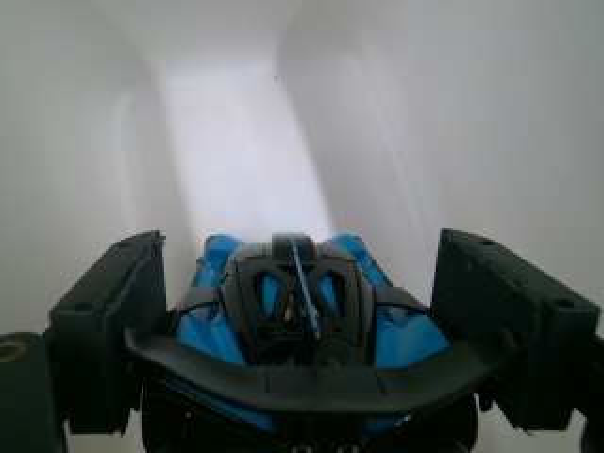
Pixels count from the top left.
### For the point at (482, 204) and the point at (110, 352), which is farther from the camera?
point at (482, 204)

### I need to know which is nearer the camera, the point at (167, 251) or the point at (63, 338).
point at (63, 338)

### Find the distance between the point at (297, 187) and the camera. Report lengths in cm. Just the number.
22.9

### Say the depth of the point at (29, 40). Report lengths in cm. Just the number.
21.7

